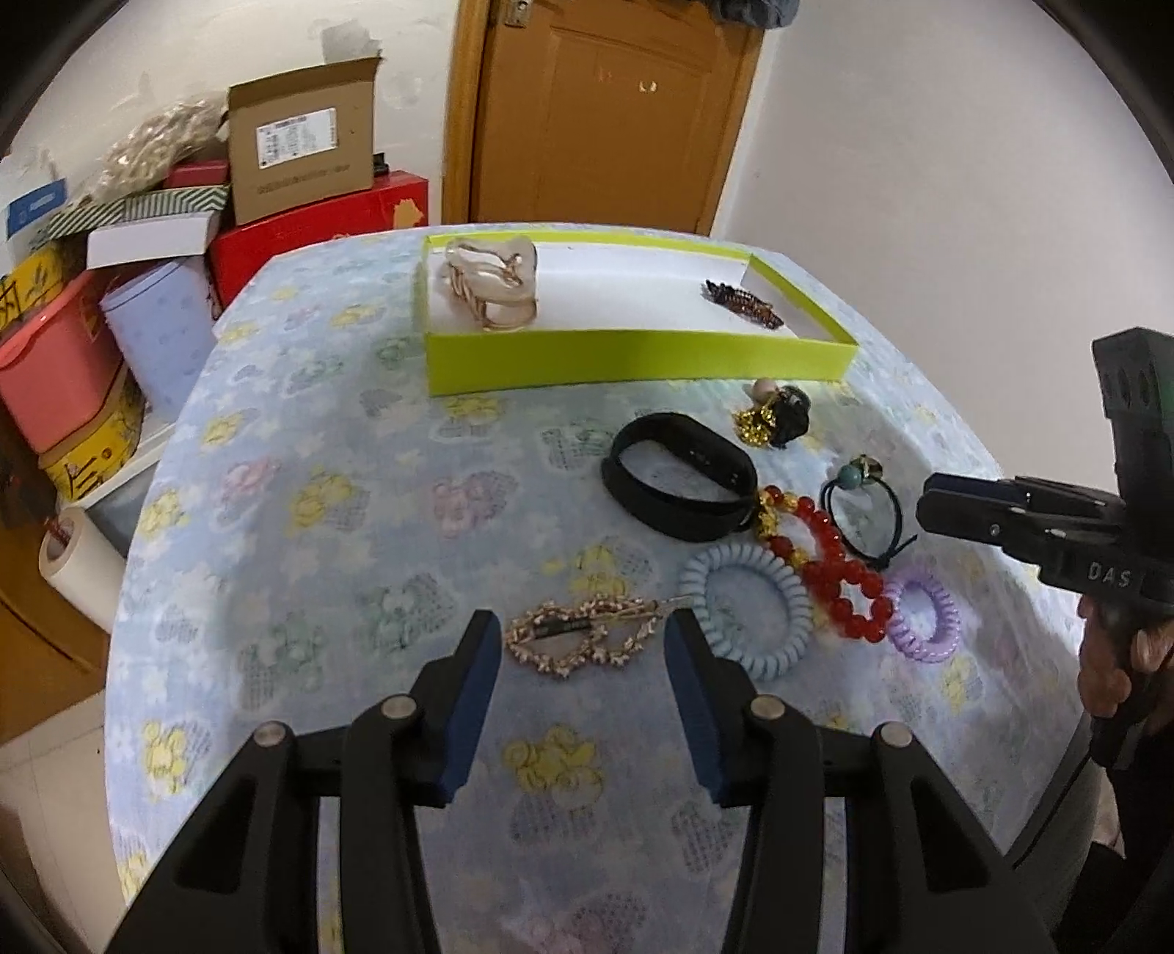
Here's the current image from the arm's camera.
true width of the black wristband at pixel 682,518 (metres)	0.066
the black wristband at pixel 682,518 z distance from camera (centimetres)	16.4
